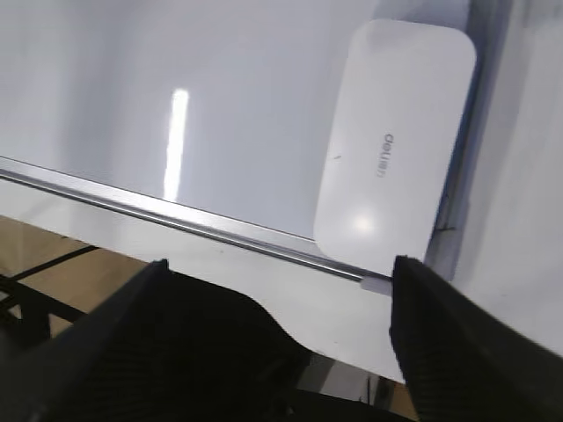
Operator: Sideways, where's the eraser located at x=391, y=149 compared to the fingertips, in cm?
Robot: right: 6.0
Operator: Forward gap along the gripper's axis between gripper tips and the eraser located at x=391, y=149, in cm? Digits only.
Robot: 11.2
